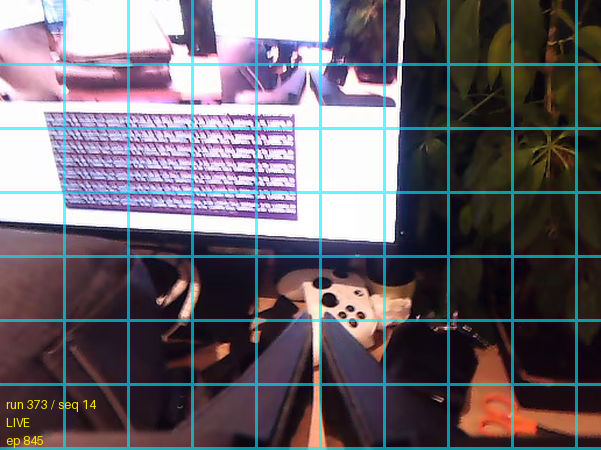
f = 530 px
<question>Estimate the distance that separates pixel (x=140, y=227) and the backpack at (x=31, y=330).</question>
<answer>About 24.4 cm, straight-line.</answer>
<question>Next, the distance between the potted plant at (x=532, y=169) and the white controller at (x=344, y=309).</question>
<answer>I'd say 24.7 cm.</answer>
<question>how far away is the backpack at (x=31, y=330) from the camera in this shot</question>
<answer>Roughly 36.6 cm from the viewpoint.</answer>
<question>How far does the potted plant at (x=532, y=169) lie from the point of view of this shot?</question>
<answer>It's 42.7 cm away.</answer>
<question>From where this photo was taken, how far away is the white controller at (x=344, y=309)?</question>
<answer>57.5 cm from the camera.</answer>
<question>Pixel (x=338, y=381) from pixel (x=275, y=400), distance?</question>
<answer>I'd say 1.5 cm.</answer>
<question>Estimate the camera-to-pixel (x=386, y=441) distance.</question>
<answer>About 7.0 cm.</answer>
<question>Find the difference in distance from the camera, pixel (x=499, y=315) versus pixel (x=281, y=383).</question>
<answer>Pixel (x=499, y=315) is farther by 46.1 cm.</answer>
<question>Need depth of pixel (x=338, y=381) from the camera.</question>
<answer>It's about 9.8 cm away.</answer>
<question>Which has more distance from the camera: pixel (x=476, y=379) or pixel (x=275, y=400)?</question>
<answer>My answer is pixel (x=476, y=379).</answer>
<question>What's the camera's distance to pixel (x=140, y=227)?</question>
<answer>Somewhere near 59.9 cm.</answer>
